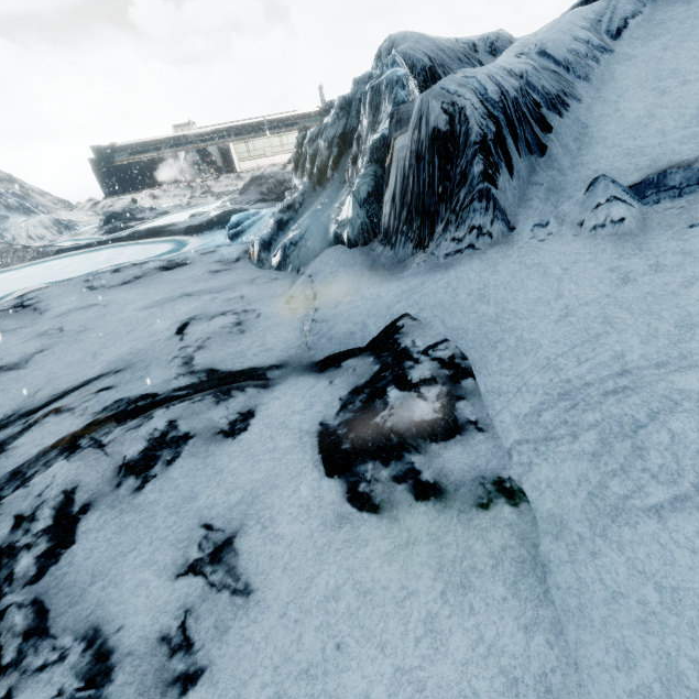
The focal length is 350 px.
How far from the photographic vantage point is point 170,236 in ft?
58.4

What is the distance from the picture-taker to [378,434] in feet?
11.1

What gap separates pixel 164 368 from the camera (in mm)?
5579

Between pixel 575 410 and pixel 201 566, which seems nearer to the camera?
pixel 201 566

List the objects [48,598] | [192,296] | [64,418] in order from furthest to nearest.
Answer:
[192,296] → [64,418] → [48,598]

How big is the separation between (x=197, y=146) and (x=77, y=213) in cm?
1342

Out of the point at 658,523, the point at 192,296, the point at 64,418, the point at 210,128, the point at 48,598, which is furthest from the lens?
the point at 210,128

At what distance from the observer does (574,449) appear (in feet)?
9.17

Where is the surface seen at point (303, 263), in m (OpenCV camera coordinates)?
(-1.21, -2.26, 9.24)

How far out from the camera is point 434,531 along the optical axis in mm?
2664

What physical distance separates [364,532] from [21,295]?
47.2 ft

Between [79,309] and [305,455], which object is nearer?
[305,455]

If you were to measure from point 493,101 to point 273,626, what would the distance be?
6980 mm

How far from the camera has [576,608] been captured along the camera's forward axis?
212 centimetres

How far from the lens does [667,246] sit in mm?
3776

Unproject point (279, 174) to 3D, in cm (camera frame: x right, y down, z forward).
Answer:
(-499, -1241, 2494)

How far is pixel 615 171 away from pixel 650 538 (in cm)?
498

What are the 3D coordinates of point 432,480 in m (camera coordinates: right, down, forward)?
(0.69, 1.10, 2.97)

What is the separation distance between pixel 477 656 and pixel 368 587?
2.45 feet

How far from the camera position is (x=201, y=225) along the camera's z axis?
17.4 m

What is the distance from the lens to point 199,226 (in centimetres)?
1744

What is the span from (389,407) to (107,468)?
2838mm

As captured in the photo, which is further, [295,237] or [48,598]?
[295,237]
